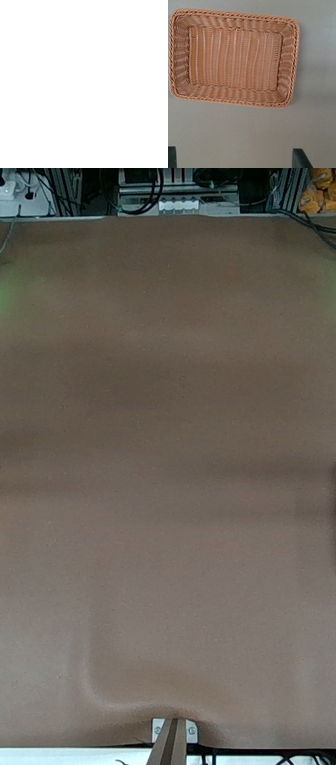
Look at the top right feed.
Need the vertical delta between the gripper's pointing axis and the empty brown basket near (235, 13) in tool coordinates. [cm] No need to be exact. Write numbers in words.
=> Up twenty-one centimetres
So how far away from us is the empty brown basket near (235, 13) in this picture in cm? No need to be exact. Write numbers in words.
=> Fifty-one centimetres
